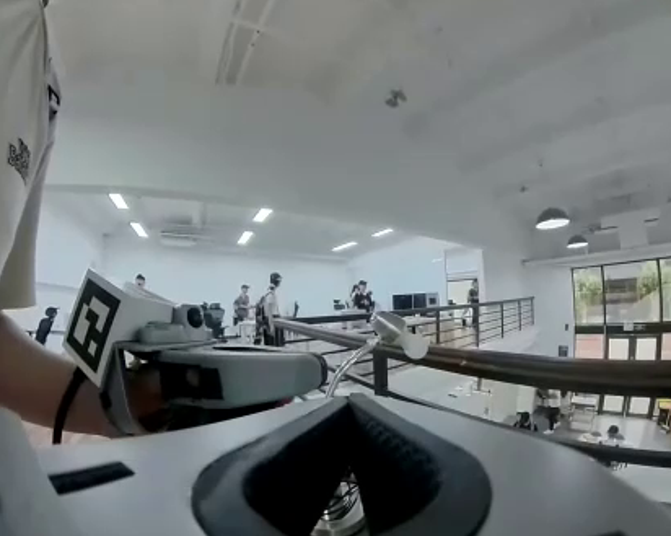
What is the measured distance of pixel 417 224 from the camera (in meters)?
3.534

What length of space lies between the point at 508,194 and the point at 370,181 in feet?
11.130

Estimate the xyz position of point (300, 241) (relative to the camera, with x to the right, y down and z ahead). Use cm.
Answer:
(-87.9, -65.5, 613.9)

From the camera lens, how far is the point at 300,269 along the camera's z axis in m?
6.109

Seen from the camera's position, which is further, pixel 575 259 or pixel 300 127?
pixel 575 259

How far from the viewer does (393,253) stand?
231.18 inches

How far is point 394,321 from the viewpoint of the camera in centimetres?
45.6

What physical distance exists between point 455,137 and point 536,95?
1.301 m

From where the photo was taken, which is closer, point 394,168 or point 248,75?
point 248,75

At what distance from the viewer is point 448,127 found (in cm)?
306.7

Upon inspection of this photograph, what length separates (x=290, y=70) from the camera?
2256mm

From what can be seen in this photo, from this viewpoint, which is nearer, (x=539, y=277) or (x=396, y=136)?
(x=396, y=136)

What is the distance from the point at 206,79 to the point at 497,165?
14.602 feet

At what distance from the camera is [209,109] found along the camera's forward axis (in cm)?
212.1

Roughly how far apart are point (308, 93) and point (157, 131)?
1.726m

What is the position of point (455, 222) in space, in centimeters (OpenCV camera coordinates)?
(206.9, -80.5, 396.2)

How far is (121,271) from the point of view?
16.249 feet

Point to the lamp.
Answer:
(342, 509)
